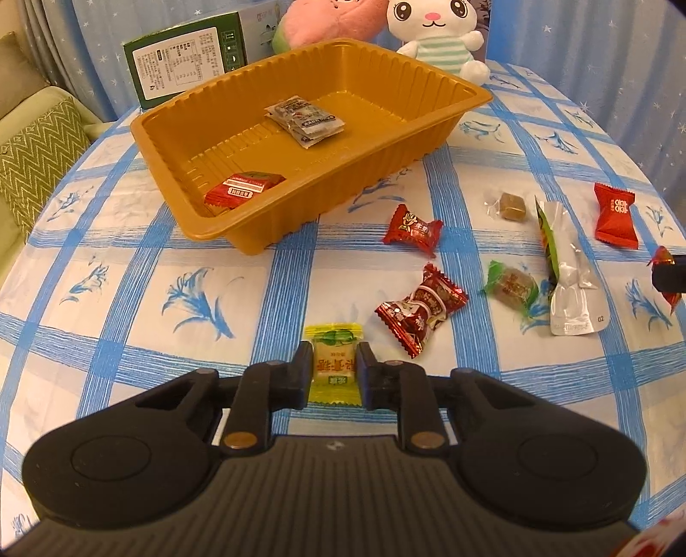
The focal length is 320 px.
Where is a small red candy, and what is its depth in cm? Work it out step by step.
Location: (412, 229)
Edges: (389, 222), (439, 238)
Span in pixels = √((439 − 389)² + (238 − 222)²) = 52 px
True span ≈ 3.6 cm
Distance from the camera = focal length × true span ÷ span in pixels = 320 × 3.6 ÷ 52 = 22.2 cm
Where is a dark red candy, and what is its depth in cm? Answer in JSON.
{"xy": [422, 315], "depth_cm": 17.0}
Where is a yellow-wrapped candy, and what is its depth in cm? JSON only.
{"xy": [335, 368], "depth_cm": 15.3}
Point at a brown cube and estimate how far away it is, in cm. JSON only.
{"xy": [509, 205], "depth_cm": 22.4}
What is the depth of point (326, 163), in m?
0.174
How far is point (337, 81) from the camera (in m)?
0.344
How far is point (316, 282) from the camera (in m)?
0.204
